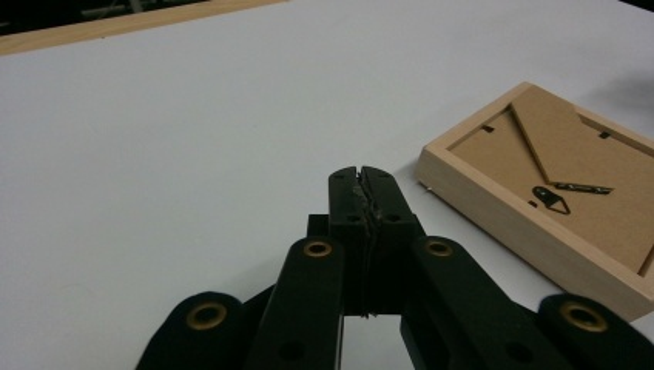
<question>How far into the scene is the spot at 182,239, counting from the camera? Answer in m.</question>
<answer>The depth is 0.177 m.</answer>
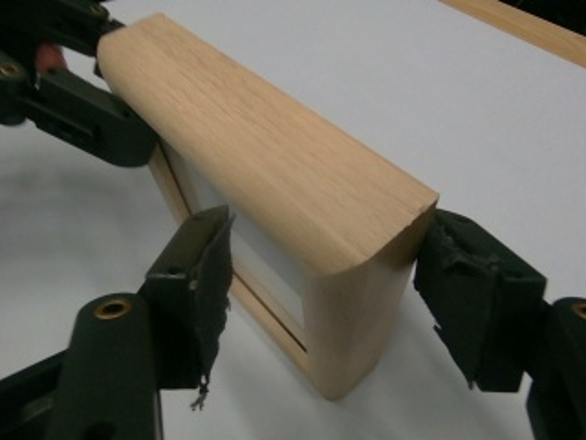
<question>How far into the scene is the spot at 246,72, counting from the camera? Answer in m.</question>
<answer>The depth is 0.115 m.</answer>
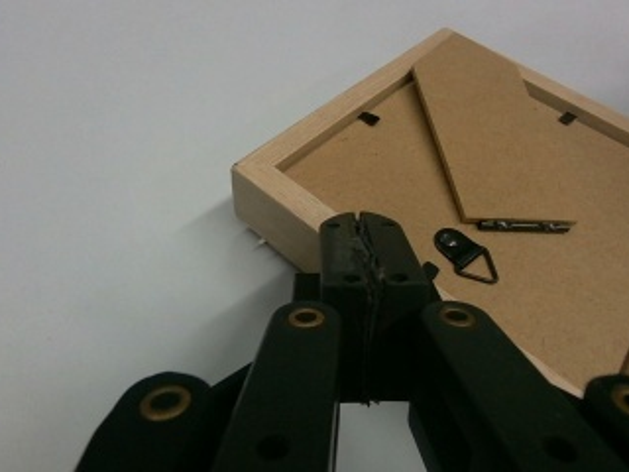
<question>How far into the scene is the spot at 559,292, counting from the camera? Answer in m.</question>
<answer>The depth is 0.112 m.</answer>
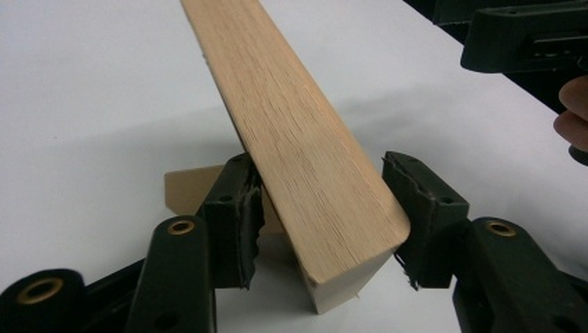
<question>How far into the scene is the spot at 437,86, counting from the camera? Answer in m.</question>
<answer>The depth is 0.372 m.</answer>
